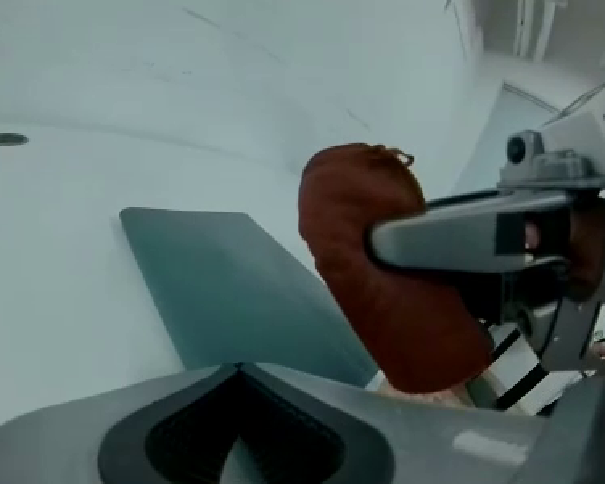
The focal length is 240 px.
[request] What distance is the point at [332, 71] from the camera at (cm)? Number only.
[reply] 78.8
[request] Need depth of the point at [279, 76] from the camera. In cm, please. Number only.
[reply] 65.1
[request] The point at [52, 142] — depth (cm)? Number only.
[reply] 24.0
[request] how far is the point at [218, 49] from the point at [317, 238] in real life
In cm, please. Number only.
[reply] 61.5
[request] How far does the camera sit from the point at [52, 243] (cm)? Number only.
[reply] 12.1
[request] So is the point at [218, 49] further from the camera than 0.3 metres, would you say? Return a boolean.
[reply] true
